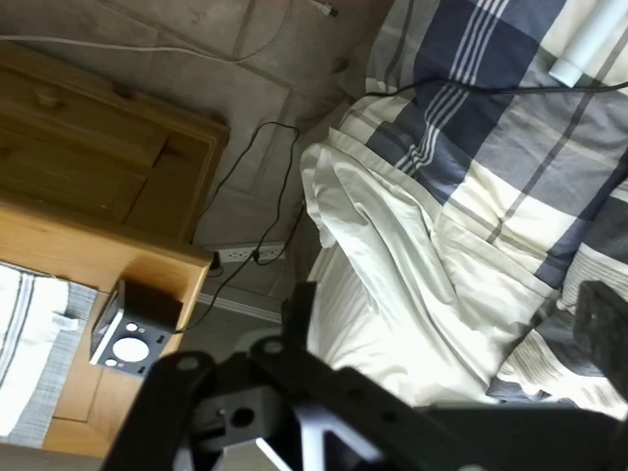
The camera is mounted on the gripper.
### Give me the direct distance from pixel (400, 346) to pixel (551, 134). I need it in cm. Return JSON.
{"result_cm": 35.3}

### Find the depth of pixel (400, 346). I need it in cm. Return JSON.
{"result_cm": 68.9}

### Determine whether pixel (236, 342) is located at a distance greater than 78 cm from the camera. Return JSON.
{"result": true}

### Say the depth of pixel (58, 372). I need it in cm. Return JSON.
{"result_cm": 71.6}

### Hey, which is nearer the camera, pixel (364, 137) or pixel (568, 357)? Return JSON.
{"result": "pixel (568, 357)"}

